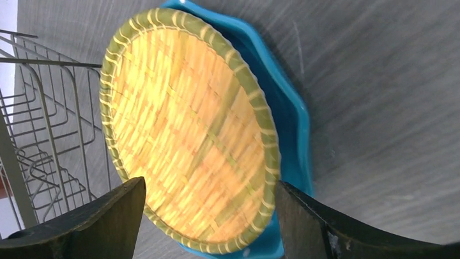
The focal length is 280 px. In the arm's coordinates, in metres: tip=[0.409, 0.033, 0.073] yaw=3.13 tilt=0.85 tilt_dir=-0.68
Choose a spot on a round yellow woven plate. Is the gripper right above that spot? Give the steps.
Round yellow woven plate: pixel (190, 131)
Going straight down, the gripper lands at: (242, 167)
Offset right in the image ≈ -0.050 m
Offset up in the image ≈ 0.010 m
Image right, in the arm's axes = (cos(yaw), sin(yaw)) = (cos(3.13), sin(3.13)) = (-1.000, 0.012)
Image up, in the arm's axes = (-sin(yaw), cos(yaw)) = (-0.012, -1.000)
Move = offset right × image right + offset up × image up = -0.050 × (-1.000, 0.012) + 0.010 × (-0.012, -1.000) = (0.050, -0.011) m
New position = tip + move = (0.409, 0.033) + (0.050, -0.011) = (0.459, 0.022) m
Length of the move = √(0.050² + (-0.011)²) = 0.051 m
Lined up (within 0.02 m)? 0.051 ≥ 0.02, so no
